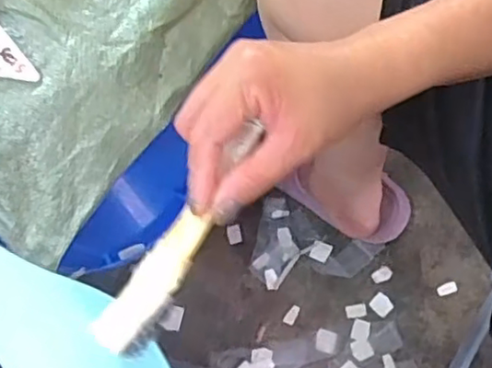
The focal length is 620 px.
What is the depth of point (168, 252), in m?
0.331
